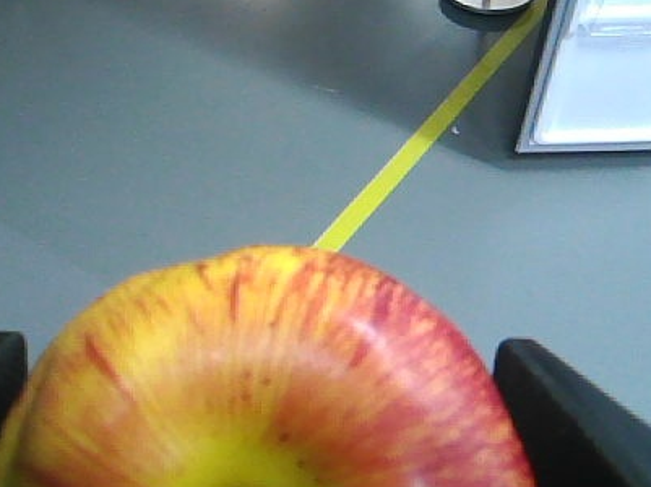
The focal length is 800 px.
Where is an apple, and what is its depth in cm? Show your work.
Location: (263, 435)
Endpoints: (5, 426), (513, 426)
Apparent size = 513 - 5 = 508 px
Actual size ~ 6.0 cm
Distance = focal length * actual size / apparent size = 800 * 6.0 / 508 = 9.4 cm
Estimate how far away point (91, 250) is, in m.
1.712
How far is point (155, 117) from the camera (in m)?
2.040
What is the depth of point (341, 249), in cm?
169.2
